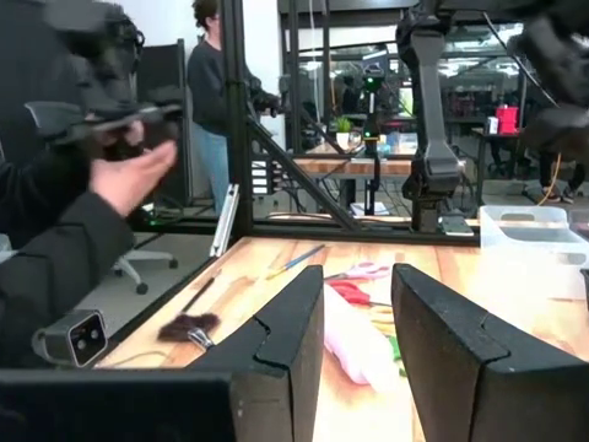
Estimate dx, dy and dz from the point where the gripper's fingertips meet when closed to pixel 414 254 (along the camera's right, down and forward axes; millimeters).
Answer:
(190, 41, 583)

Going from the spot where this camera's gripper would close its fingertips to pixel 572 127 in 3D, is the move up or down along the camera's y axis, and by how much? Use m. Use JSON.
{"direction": "up", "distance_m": 0.117}

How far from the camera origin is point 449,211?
810mm

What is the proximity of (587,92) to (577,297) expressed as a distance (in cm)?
26.2

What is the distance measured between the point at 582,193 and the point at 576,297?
16.208 ft

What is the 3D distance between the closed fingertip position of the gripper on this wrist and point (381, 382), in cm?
29.0

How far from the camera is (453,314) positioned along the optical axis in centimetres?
7.5

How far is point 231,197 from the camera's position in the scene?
77.7cm

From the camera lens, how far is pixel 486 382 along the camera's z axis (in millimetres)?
60

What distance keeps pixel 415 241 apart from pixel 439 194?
9.7 cm

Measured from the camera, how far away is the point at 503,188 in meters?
4.59

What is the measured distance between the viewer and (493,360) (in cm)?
5.9

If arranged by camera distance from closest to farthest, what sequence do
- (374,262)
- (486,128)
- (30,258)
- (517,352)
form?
1. (517,352)
2. (30,258)
3. (374,262)
4. (486,128)

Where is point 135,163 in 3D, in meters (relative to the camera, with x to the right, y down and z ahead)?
(-0.167, -0.061, 0.441)

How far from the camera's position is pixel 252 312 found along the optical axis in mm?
521

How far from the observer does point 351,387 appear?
14.82 inches

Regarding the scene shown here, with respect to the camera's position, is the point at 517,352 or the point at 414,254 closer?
the point at 517,352

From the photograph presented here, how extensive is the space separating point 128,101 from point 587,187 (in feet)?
17.56

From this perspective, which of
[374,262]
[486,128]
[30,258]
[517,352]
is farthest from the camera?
[486,128]

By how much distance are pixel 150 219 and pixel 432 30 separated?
0.67 metres

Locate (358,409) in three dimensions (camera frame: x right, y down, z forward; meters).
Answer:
(0.057, 0.166, 0.350)

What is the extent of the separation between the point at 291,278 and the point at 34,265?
1.084 feet

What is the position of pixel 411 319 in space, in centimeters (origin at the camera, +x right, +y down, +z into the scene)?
(2.8, 2.4, 9.6)

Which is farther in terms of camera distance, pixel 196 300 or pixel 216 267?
pixel 216 267

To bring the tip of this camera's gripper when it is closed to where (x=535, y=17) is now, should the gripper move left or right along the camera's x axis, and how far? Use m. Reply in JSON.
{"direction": "right", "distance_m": 0.259}

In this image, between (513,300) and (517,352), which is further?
(513,300)

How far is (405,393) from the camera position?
36.4 cm
